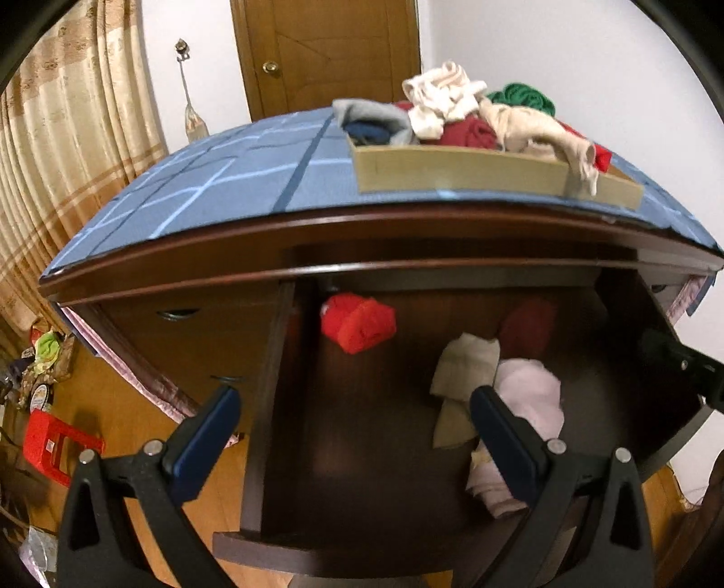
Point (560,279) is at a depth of 29 cm.
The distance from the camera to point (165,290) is 21 cm.
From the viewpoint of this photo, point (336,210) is 16 cm away.
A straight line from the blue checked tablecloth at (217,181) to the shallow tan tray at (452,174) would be 22 cm long.
